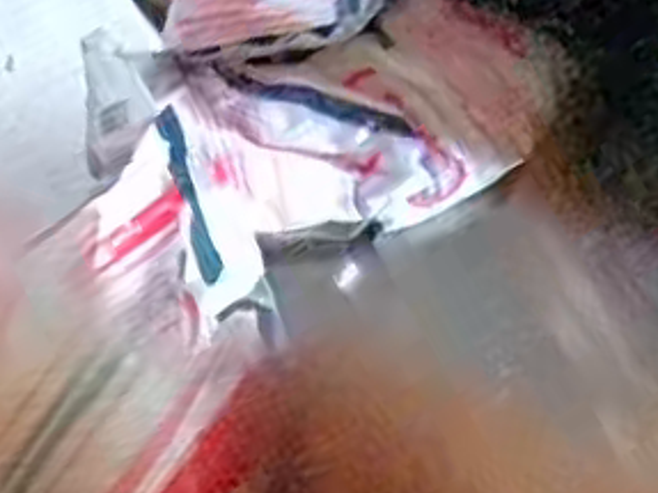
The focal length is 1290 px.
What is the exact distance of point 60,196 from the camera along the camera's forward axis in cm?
54.7

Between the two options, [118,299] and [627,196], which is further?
[627,196]

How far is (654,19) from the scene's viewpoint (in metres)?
0.59

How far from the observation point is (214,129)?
529 mm

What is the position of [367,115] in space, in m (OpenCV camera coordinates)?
(0.016, -0.055, 0.548)

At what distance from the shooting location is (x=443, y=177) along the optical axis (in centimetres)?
55.3

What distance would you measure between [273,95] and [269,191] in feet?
0.13

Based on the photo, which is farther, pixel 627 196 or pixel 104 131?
pixel 627 196

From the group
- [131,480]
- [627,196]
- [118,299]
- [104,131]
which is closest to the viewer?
[131,480]

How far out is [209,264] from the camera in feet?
1.62

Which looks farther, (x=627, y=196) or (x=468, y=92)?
(x=627, y=196)

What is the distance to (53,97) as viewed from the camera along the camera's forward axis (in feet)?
1.89

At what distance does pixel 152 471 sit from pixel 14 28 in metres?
0.44

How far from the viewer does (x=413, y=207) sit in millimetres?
552

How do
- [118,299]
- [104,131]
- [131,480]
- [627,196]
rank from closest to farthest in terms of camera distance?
[131,480]
[118,299]
[104,131]
[627,196]

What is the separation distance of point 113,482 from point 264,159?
343mm

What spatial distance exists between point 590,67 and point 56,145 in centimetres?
26.1

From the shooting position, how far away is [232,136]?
53.0cm

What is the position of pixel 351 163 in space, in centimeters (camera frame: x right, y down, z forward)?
(0.9, -3.5, 54.2)

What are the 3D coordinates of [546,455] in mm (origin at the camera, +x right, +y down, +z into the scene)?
(125, 120, 763)

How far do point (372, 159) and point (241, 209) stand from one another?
60 mm

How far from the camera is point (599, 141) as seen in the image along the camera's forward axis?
657mm

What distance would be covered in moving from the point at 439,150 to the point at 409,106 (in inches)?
0.93
